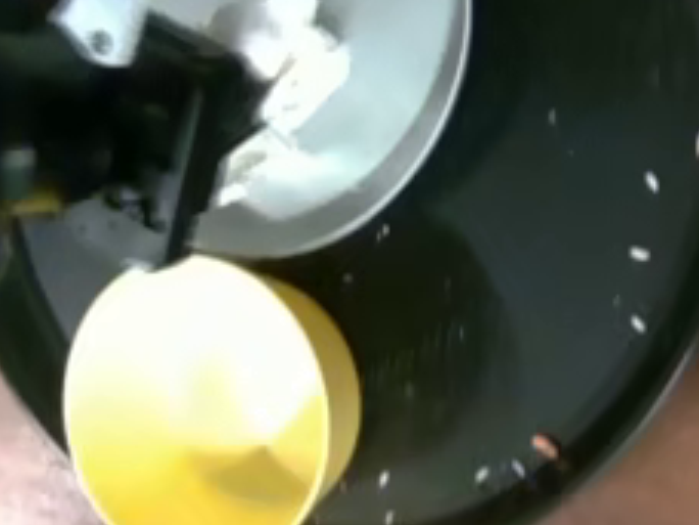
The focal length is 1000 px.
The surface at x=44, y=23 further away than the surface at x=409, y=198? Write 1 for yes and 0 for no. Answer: 0
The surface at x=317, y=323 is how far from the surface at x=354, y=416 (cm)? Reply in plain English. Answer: roughly 4.0 centimetres
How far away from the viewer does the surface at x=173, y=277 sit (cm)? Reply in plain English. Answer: Depth: 40.8 centimetres.
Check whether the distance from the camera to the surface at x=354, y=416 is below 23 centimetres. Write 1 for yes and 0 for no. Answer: 0
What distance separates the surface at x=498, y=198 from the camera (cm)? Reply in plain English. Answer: The camera is 37.8 centimetres from the surface at x=498, y=198.
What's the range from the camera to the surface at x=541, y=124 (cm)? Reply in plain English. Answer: 36.7 centimetres from the camera.
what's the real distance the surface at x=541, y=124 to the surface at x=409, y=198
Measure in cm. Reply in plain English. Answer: ~6.1 centimetres
